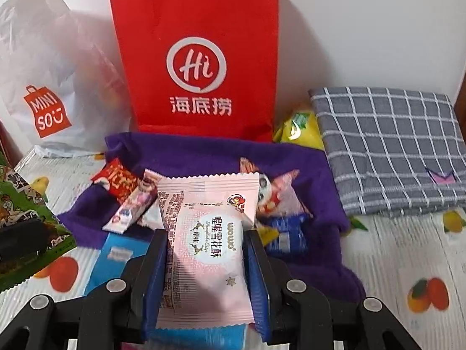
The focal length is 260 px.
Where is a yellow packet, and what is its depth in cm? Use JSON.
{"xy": [297, 131], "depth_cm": 39.6}
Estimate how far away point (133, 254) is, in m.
0.235
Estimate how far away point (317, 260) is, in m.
0.250
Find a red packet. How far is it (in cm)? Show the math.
Position in the image: (119, 181)
Edges: (107, 190), (128, 169)
Size in pixels = sqrt((128 - 107)^2 + (190 - 169)^2) = 30 px
Real size ≈ 4.3 cm
Distance from the camera = focal length * real size / size in pixels = 260 * 4.3 / 30 = 37.3 cm
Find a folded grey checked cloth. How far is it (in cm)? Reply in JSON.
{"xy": [389, 146], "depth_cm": 35.2}
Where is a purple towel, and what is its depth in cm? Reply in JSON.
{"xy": [310, 171], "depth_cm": 35.9}
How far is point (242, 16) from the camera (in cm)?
28.1
